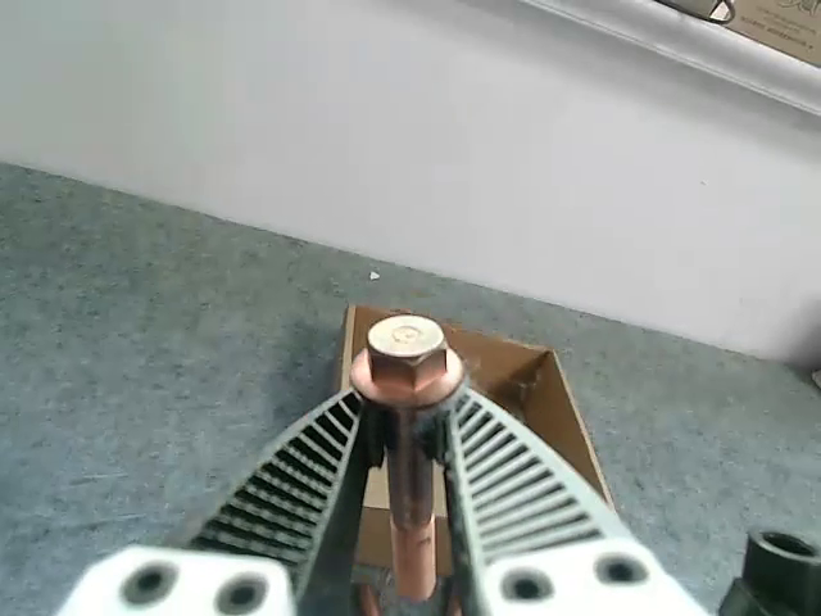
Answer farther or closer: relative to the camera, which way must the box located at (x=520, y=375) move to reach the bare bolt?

closer

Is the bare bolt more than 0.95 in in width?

nope

